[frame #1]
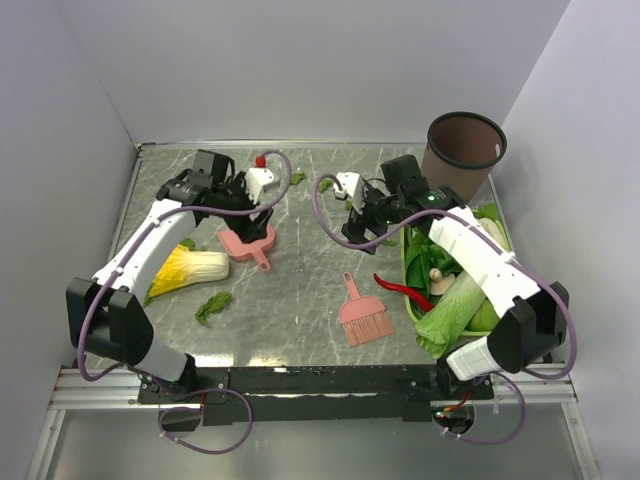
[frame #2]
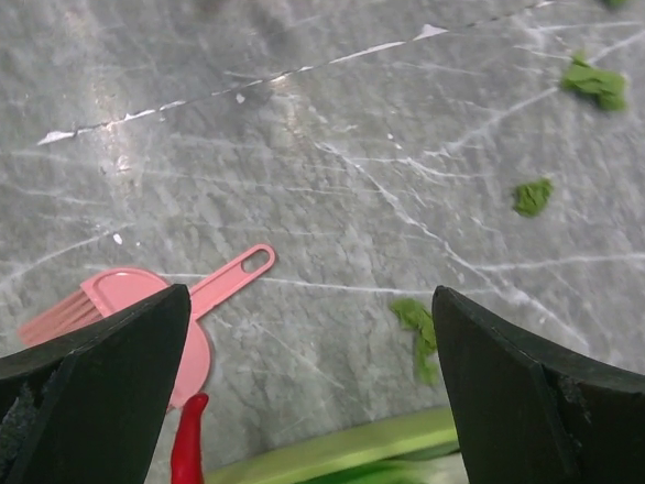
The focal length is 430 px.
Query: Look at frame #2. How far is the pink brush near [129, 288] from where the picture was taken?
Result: 33.0 centimeters
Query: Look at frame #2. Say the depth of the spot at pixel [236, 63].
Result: 33.3 centimeters
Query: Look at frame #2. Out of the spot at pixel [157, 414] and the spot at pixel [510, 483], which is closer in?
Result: The spot at pixel [510, 483]
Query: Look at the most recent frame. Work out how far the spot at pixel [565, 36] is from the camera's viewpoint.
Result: 36.1 centimeters
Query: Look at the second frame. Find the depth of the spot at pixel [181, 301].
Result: 14.8 centimeters
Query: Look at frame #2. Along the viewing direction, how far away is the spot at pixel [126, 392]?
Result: 10.7 centimeters
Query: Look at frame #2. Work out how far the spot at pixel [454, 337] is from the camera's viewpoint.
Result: 12.8 centimeters
